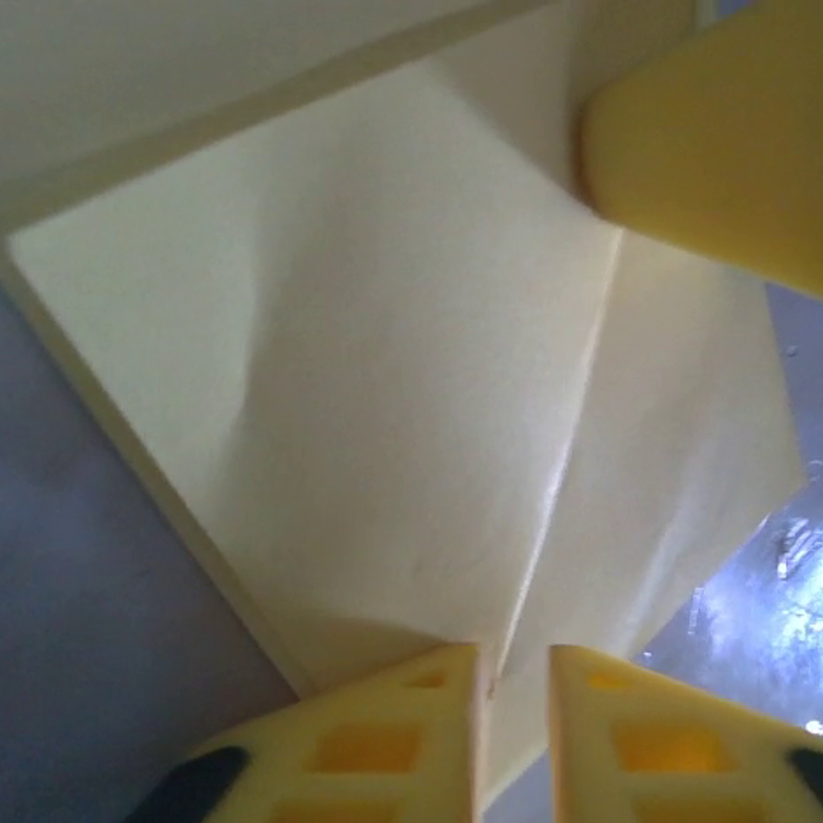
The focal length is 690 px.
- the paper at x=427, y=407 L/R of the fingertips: left
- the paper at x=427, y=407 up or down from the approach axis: up
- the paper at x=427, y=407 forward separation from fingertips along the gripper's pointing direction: 0.6 centimeters
